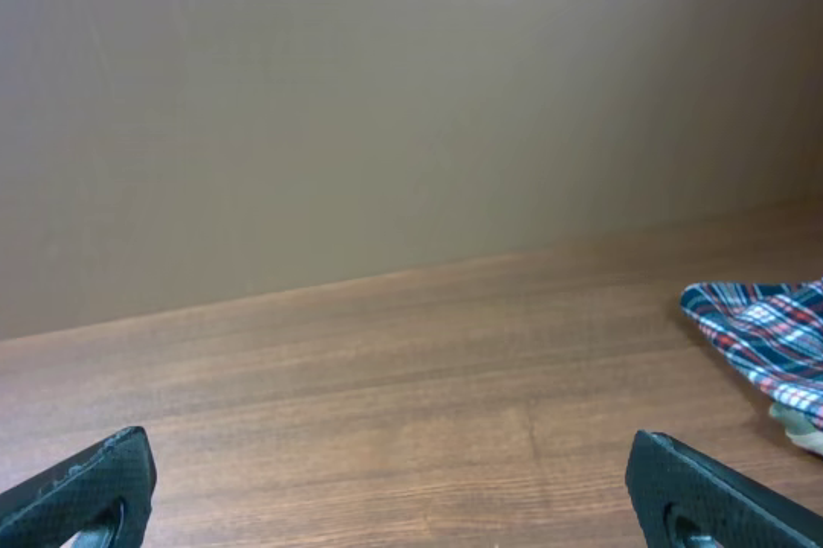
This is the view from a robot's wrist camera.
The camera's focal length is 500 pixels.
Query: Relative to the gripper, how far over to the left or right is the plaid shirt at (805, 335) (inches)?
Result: 11.9 inches to the right
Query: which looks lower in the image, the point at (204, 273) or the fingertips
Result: The fingertips
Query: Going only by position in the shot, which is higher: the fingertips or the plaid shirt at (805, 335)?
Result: The plaid shirt at (805, 335)
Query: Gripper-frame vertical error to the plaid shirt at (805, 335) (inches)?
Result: 5.0 inches down
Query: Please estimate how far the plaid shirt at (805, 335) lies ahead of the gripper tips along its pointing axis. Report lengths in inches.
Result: Approximately 9.7 inches
